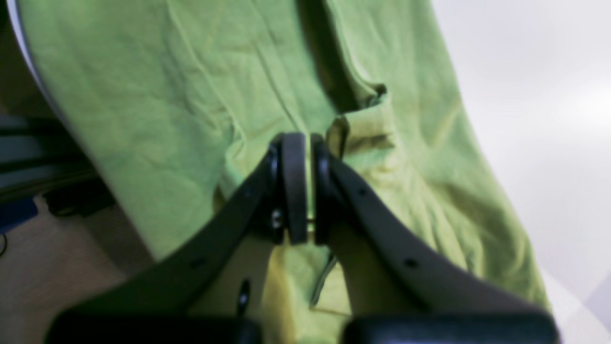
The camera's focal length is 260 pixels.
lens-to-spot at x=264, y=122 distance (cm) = 14.8
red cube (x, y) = not in this picture
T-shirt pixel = x=157, y=95
